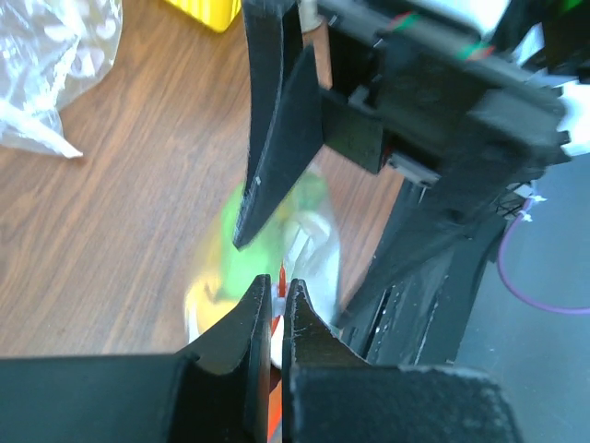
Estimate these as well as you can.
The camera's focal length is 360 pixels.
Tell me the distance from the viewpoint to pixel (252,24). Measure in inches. 5 in.
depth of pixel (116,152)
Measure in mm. 399 mm.
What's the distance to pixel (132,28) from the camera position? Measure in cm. 42 cm.
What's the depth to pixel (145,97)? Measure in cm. 41 cm.
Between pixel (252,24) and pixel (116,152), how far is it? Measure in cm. 32 cm.
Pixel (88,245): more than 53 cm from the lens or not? No.
